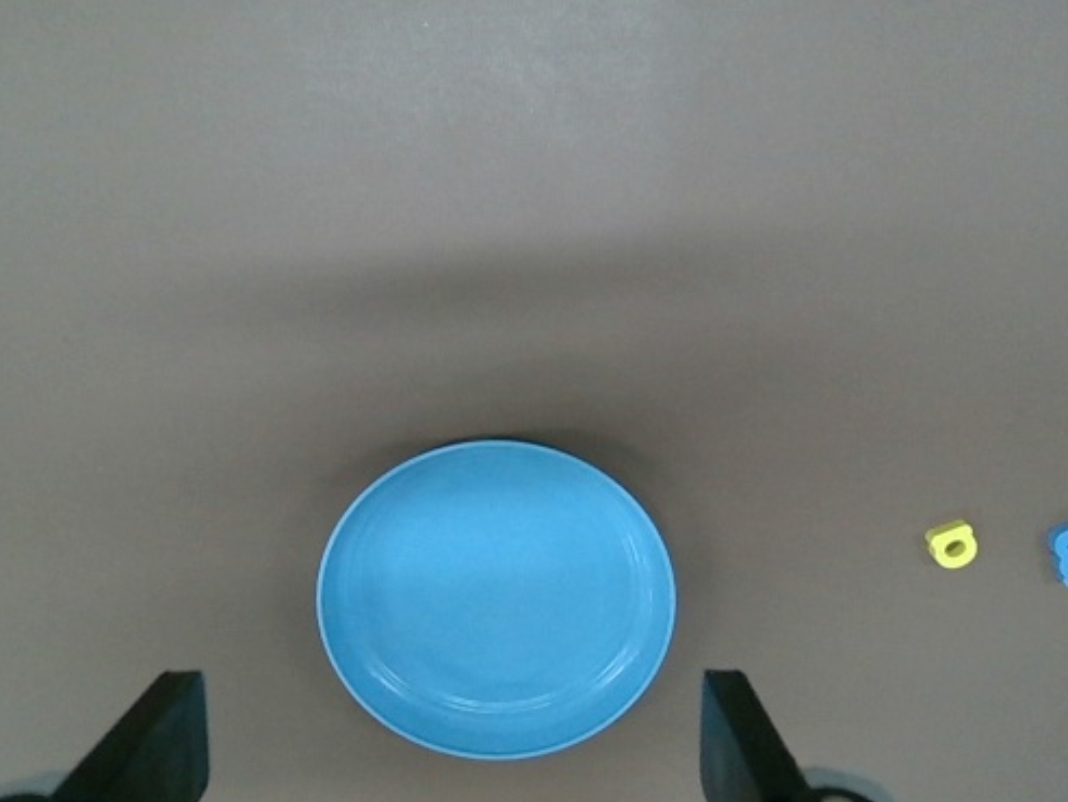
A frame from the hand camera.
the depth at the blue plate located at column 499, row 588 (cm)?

48.0 centimeters

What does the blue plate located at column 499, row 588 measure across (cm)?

19.6 centimeters

